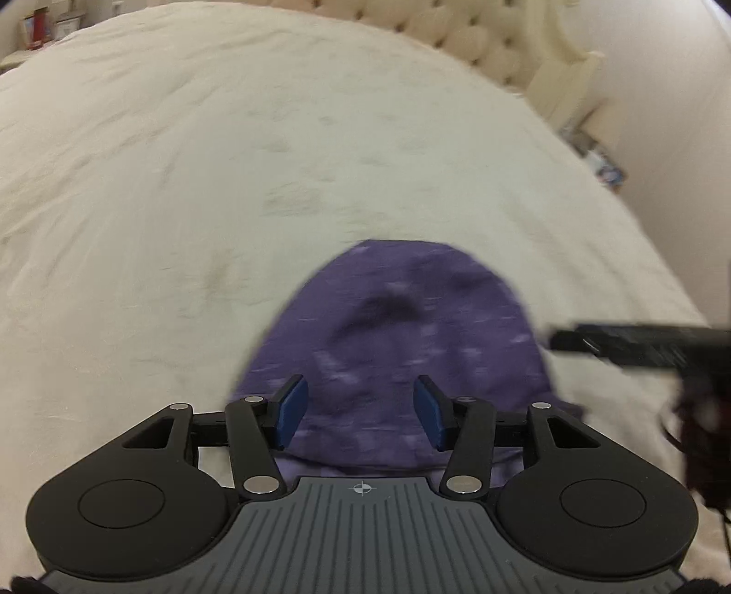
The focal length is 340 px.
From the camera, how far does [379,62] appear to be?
0.656 metres

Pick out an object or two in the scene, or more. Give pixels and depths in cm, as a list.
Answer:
- cream bed [227,159]: 30.2 cm
- tufted cream headboard [495,48]: 95.0 cm

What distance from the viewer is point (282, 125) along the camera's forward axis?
376 millimetres

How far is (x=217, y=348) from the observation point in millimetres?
186

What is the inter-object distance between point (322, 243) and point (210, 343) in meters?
0.124

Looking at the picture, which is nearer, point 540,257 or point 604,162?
point 540,257

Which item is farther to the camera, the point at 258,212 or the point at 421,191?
the point at 421,191

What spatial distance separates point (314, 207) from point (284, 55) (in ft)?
1.467

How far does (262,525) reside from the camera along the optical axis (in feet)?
0.159

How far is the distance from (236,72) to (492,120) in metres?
0.562

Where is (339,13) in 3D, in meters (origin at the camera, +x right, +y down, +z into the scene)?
(-0.085, -0.966, 0.866)

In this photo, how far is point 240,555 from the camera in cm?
4.1

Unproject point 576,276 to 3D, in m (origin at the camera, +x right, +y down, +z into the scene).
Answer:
(0.274, -0.028, 0.385)

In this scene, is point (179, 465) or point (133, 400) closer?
point (179, 465)

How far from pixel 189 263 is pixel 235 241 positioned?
4.0 centimetres

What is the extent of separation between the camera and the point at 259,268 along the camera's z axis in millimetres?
235

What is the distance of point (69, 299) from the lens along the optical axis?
15.8 centimetres

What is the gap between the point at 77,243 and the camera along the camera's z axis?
182 millimetres
